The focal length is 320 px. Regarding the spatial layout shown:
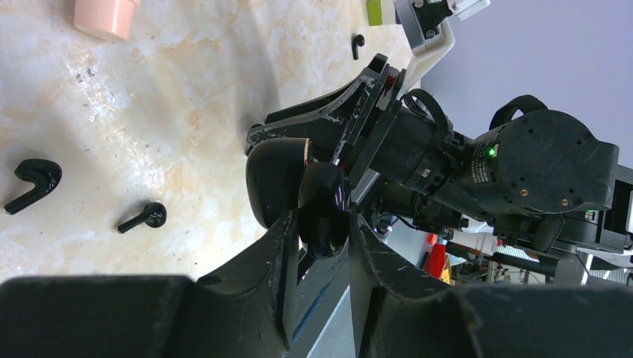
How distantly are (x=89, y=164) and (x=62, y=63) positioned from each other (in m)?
0.058

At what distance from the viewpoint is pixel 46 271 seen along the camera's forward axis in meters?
0.184

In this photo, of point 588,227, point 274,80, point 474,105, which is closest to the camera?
point 588,227

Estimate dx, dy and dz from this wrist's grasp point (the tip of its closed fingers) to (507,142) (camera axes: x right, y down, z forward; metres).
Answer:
(0.102, -0.039, 0.026)

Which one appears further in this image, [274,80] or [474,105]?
[474,105]

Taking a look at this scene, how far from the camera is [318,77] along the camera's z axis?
0.373 meters

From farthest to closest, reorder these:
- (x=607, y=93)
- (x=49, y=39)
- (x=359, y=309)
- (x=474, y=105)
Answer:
1. (x=474, y=105)
2. (x=607, y=93)
3. (x=49, y=39)
4. (x=359, y=309)

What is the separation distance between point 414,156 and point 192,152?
0.558 feet

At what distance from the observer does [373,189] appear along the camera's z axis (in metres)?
0.541

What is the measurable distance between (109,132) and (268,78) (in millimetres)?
149

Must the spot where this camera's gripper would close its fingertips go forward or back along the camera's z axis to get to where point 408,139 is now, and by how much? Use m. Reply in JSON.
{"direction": "forward", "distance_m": 0.090}

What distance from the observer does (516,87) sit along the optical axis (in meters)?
0.653

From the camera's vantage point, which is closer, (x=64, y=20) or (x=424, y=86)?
(x=64, y=20)

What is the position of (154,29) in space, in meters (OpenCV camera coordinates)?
(-0.110, -0.099, 0.211)

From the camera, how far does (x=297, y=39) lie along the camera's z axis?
1.082 ft

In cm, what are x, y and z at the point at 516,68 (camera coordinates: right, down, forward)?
(38.5, -21.8, 63.4)

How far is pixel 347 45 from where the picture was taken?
41.3cm

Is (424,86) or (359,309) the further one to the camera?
(424,86)

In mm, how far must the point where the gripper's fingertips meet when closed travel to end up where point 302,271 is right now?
285

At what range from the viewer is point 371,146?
0.235 m

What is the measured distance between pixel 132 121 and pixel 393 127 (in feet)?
0.588

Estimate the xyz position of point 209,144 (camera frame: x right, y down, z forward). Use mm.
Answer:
(-92, -28, 263)

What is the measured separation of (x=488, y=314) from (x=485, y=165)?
7.16 inches

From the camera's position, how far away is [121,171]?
0.683 ft

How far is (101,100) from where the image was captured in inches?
7.54

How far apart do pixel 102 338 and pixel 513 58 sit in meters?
0.758

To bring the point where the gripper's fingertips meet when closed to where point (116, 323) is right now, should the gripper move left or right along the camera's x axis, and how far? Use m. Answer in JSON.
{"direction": "left", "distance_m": 0.020}
